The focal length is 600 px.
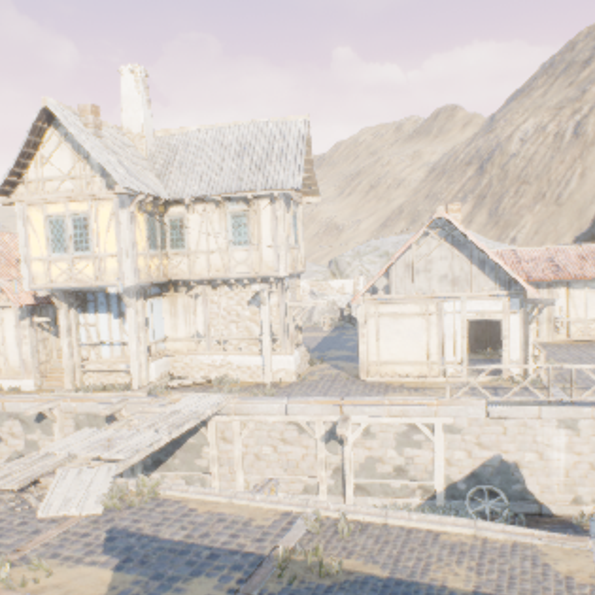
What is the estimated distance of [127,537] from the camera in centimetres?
1011

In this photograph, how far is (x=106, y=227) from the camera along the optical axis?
1992 cm

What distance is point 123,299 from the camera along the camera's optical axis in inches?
820

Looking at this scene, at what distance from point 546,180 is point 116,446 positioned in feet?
220

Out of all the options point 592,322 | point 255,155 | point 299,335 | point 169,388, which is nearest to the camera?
point 169,388

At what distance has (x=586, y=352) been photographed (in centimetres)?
2634

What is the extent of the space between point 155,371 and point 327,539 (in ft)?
45.4

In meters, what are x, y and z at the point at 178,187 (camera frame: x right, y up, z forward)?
(-4.50, 4.04, 22.53)

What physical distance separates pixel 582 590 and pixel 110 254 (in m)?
16.4

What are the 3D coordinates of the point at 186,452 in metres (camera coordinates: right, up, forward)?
(-3.80, -5.23, 19.97)

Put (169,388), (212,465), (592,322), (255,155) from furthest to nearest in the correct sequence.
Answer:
(592,322), (255,155), (169,388), (212,465)

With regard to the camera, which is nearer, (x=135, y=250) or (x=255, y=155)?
(x=135, y=250)

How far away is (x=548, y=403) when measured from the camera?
17.9 metres

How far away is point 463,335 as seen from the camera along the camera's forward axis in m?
21.5

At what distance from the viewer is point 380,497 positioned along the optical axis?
18.8m

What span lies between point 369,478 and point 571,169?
2383 inches

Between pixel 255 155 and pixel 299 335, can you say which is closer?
pixel 255 155

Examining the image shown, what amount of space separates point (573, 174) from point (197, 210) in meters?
57.4

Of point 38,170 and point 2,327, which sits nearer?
point 38,170

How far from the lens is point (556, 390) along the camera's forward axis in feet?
63.7

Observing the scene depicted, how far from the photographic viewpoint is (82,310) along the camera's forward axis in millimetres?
22640

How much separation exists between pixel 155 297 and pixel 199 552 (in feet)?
48.4

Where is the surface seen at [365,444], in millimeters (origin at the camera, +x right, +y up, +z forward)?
(2072, -4635, 18821)
